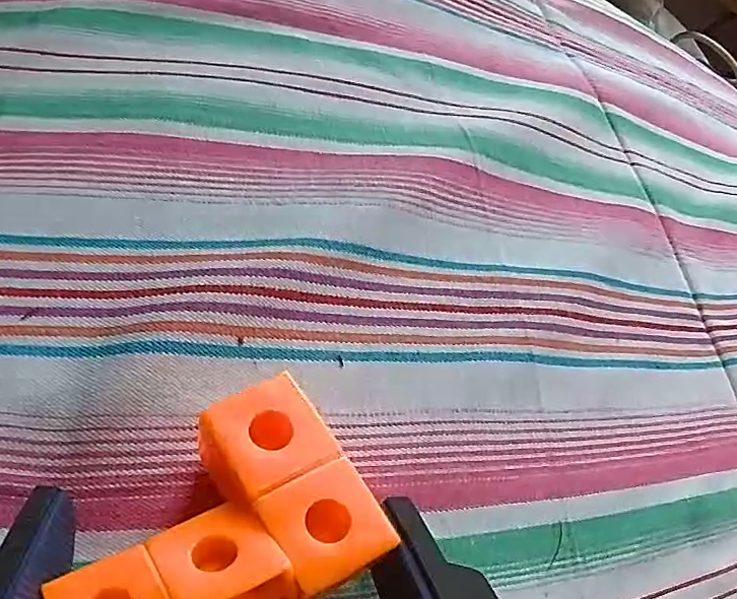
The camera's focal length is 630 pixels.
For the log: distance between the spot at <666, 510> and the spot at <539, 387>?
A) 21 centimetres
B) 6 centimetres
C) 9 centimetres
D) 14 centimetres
B
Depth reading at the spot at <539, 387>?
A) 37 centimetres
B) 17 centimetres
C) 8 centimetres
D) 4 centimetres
B
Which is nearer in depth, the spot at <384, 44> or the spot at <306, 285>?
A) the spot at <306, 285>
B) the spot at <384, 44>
A
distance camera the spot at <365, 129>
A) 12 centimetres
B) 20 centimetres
B
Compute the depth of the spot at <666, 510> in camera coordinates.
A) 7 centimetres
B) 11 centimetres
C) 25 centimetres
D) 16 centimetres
D
